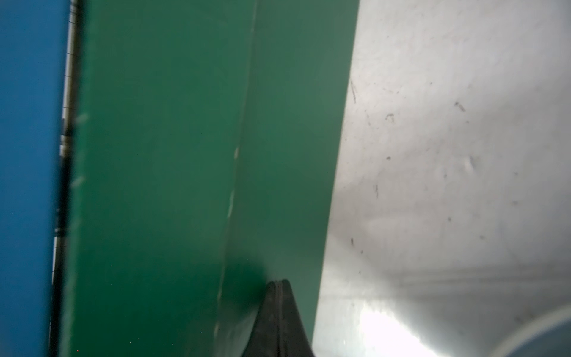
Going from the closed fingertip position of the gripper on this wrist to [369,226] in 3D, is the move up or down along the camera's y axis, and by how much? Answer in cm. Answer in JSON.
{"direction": "up", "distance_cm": 2.5}

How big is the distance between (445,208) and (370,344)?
78 mm

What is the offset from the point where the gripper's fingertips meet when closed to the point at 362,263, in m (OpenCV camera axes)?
(0.047, -0.005, 0.020)

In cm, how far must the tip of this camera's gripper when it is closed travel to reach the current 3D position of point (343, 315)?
5.2

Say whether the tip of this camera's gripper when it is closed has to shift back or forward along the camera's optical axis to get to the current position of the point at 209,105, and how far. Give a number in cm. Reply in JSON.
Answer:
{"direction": "back", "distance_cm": 3.8}

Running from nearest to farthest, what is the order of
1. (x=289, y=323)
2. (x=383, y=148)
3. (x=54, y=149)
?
(x=54, y=149), (x=289, y=323), (x=383, y=148)

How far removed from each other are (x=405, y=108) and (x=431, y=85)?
0.014 meters

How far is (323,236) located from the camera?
0.414ft

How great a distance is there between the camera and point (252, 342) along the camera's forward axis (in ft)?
0.201

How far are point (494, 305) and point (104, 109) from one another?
0.474 ft

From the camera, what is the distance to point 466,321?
0.278 feet

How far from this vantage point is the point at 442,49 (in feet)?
0.317

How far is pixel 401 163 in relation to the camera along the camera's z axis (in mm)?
105

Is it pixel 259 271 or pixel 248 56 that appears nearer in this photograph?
pixel 248 56

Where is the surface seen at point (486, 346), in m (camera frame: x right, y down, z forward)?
(0.083, 0.063, 0.080)

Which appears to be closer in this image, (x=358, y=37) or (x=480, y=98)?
(x=480, y=98)

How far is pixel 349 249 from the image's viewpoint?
12.0 centimetres

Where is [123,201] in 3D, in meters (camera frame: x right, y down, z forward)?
(-0.039, 0.006, 0.050)

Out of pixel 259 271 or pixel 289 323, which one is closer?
pixel 289 323

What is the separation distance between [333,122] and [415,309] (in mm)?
99

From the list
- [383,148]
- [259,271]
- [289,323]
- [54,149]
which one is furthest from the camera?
[383,148]

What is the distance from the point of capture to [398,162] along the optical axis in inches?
4.17

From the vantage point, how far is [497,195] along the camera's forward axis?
3.21 inches

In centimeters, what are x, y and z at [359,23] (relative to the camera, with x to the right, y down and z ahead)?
(5.0, -9.0, 12.5)

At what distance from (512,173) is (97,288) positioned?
144 millimetres

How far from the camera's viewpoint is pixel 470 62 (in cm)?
9.0

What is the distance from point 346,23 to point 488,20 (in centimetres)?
6.4
